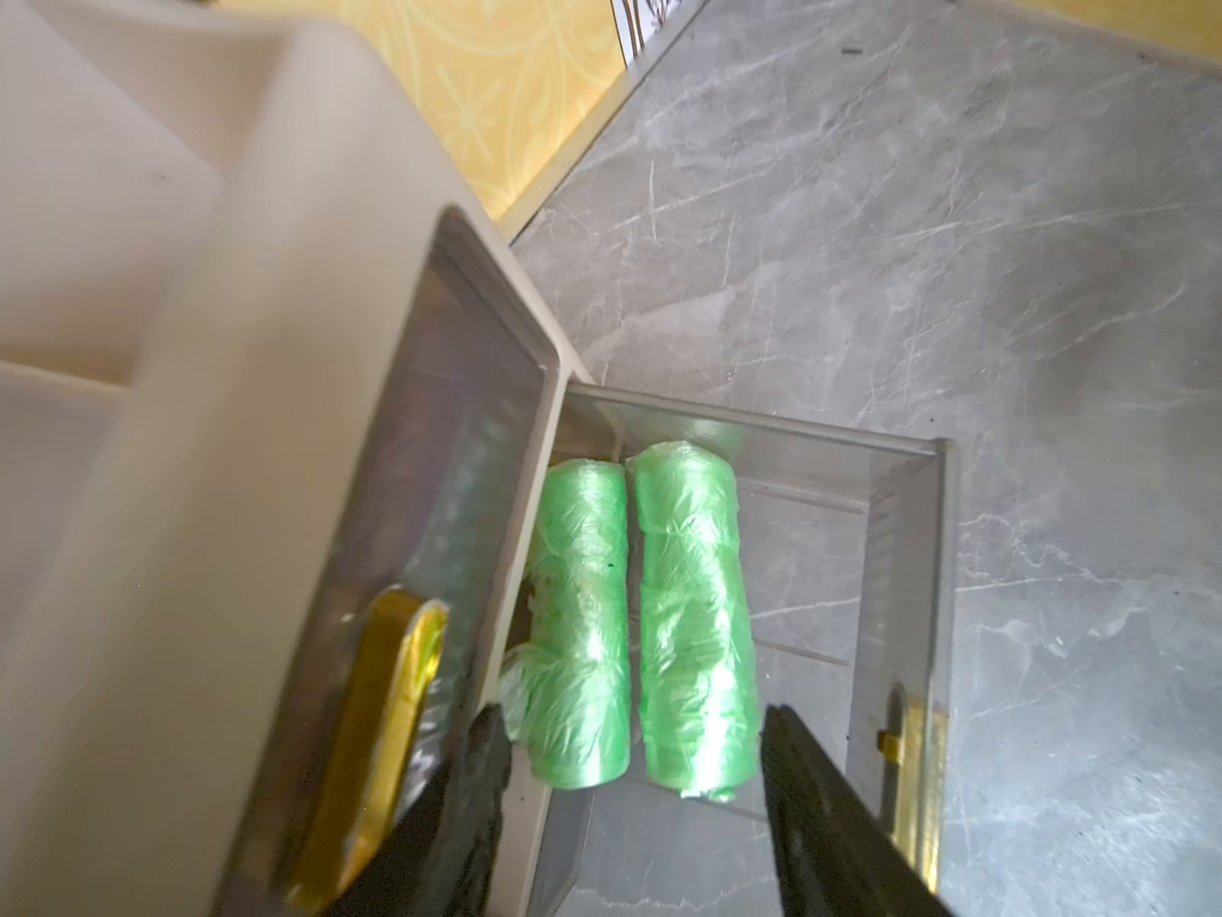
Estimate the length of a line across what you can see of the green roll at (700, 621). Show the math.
True size: about 3.7 cm
Opposite edges: (640, 624), (749, 619)
Size in the image = sqrt((749 - 640)^2 + (624 - 619)^2) = 109 px
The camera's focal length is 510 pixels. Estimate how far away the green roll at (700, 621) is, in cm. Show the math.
Depth = focal length * true size / size in the image = 510 * 3.7 / 109 = 17.3 cm
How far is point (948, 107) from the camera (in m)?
0.331
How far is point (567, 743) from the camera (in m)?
0.165
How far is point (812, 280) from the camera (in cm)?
31.9
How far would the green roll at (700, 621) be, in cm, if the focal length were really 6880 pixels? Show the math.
Depth = focal length * true size / size in the image = 6880 * 3.7 / 109 = 233.5 cm
